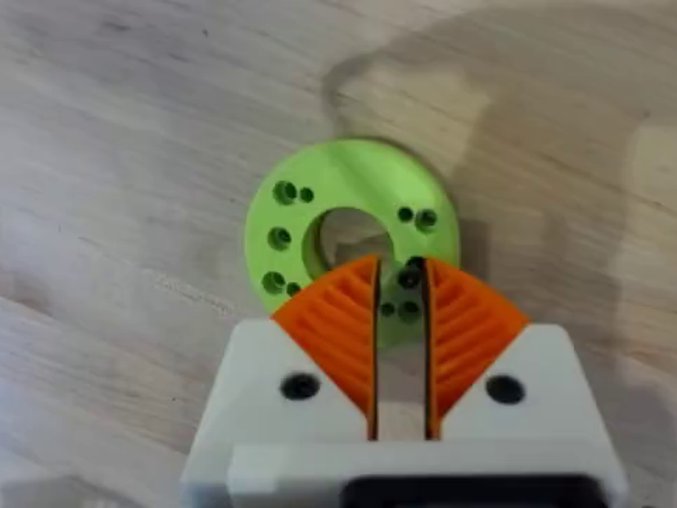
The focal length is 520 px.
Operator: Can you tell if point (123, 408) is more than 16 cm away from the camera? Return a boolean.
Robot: true
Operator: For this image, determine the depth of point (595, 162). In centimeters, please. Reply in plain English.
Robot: Somewhere near 19.3 cm.
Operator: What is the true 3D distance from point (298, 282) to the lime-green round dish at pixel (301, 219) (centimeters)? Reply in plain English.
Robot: That's roughly 2.7 cm.
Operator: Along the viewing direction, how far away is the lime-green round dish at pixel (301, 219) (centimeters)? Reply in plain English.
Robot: It's roughly 20.9 cm from the lens.
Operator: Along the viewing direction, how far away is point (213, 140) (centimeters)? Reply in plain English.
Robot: Approximately 23.0 cm.
